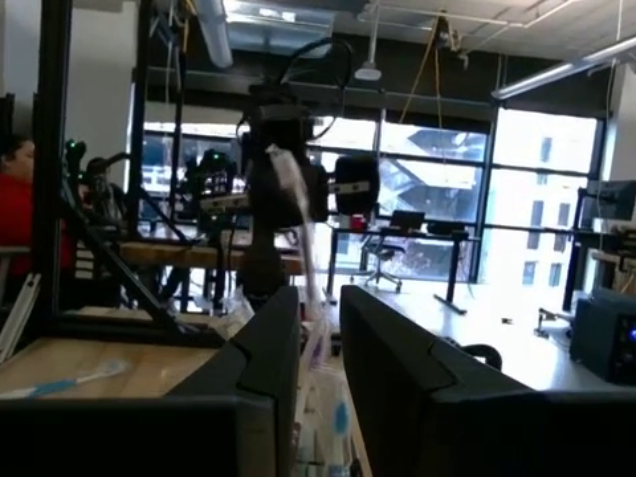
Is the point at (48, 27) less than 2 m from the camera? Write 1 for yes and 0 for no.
1

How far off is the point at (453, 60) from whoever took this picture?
Roughly 4.61 m.

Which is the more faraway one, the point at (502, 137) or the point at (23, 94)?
The point at (502, 137) is deeper.

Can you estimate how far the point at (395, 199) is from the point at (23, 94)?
Around 3.62 m.

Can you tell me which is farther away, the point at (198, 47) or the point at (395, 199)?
The farther one is the point at (395, 199).

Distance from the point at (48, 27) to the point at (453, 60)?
Close to 4.65 m.

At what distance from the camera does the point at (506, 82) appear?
Estimated at 4.68 m.

